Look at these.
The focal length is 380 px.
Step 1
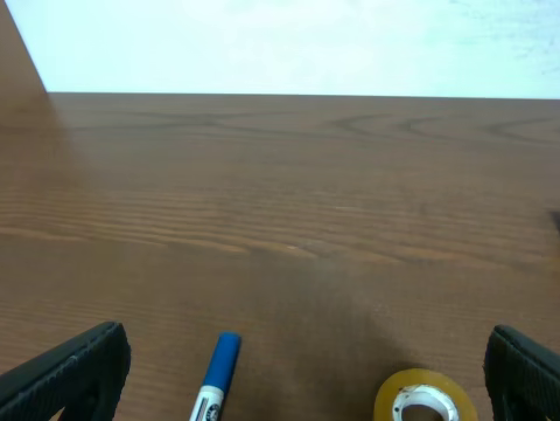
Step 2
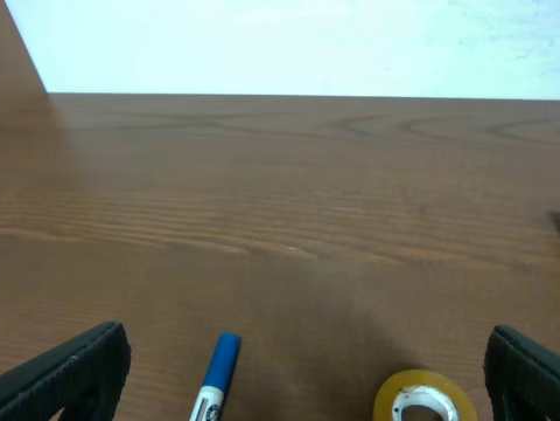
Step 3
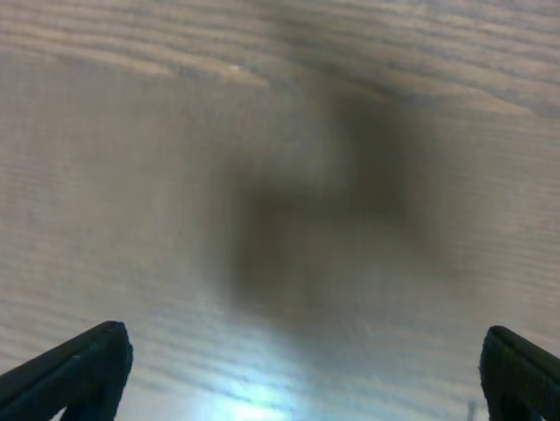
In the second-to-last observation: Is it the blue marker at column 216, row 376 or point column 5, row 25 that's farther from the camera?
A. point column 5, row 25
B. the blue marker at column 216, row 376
A
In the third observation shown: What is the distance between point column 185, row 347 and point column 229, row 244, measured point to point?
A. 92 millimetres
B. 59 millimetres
B
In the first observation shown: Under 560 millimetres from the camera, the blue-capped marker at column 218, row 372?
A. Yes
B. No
A
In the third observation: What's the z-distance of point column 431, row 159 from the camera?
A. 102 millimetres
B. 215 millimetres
B
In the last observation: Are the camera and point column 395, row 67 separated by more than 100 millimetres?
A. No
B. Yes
B
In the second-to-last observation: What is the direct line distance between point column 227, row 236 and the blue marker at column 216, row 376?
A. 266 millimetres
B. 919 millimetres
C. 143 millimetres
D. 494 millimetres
C
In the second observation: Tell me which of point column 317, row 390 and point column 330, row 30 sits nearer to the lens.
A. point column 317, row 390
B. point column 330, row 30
A
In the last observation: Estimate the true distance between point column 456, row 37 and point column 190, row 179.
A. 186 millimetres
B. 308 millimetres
A
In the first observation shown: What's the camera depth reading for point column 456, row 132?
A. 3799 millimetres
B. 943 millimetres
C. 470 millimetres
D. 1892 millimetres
C
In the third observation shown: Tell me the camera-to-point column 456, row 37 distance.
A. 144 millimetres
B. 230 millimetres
B
